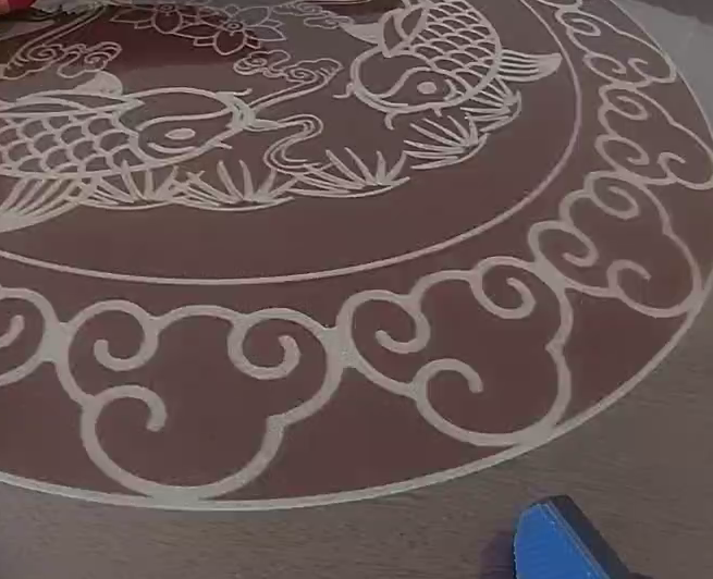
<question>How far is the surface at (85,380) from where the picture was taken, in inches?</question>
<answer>4.8 inches</answer>
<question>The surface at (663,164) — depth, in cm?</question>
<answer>19.5 centimeters</answer>
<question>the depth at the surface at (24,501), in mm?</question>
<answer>105 millimeters</answer>
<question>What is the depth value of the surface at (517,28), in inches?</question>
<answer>9.1 inches</answer>
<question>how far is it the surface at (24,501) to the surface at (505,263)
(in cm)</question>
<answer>11.7 centimeters</answer>
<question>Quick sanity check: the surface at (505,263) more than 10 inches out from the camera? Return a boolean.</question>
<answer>false</answer>
